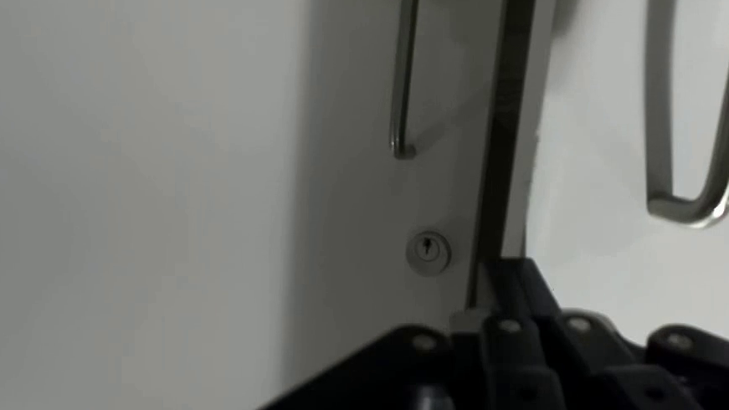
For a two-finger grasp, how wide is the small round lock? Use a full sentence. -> The small round lock measures 2.4 cm across.
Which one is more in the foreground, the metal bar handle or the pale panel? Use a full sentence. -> Measured from the camera, the closer of the metal bar handle and the pale panel is the metal bar handle.
